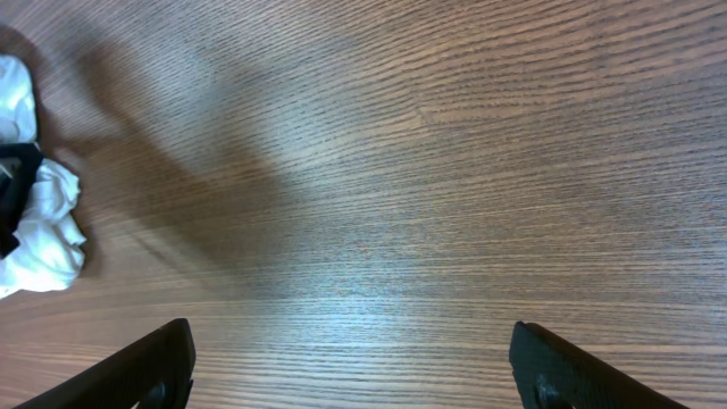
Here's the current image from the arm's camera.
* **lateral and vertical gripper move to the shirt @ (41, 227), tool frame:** left by 0.24 m; down by 0.06 m
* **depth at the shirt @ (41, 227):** 0.28 m
